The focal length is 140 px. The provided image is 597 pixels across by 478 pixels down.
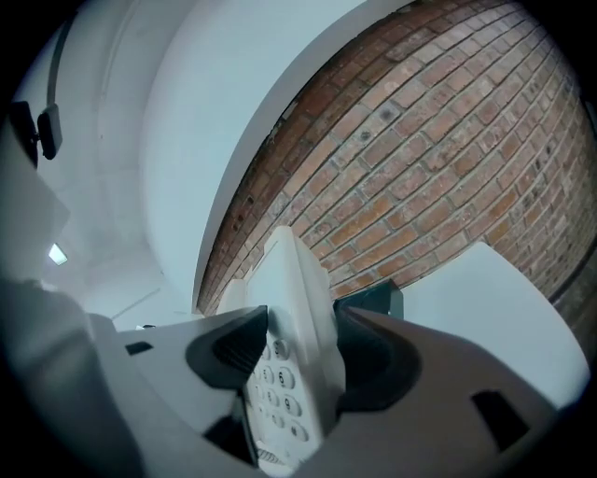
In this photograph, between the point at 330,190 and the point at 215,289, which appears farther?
the point at 215,289

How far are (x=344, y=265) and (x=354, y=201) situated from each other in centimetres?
22.5

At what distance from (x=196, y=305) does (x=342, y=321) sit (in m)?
2.621

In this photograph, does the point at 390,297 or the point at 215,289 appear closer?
the point at 390,297

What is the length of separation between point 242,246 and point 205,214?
25.4 cm

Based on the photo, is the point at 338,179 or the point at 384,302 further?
the point at 338,179

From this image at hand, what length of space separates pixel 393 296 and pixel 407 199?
272mm

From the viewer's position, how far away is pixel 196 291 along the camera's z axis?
1.252 m

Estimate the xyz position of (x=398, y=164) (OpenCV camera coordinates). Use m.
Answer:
(0.262, -0.199, 0.308)

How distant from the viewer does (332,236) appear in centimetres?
46.9

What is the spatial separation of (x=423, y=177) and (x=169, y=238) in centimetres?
144.8

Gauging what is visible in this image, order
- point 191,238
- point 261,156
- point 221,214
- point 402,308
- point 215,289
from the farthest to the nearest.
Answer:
point 215,289 → point 191,238 → point 221,214 → point 261,156 → point 402,308

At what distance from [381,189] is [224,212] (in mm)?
625

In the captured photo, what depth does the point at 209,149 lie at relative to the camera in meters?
0.401

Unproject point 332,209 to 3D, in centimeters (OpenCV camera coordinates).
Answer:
(10.1, -9.3, 43.7)

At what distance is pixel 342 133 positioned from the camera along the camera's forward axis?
340 mm

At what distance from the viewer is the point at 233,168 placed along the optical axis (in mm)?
418

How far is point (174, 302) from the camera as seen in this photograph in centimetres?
157.4

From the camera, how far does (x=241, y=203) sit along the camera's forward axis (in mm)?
608

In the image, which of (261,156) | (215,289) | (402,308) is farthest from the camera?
(215,289)

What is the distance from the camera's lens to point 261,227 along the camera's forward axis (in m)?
0.602

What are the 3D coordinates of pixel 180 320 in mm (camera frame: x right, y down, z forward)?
(-2068, 1406, 1787)

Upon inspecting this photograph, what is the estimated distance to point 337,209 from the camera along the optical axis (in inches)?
16.93
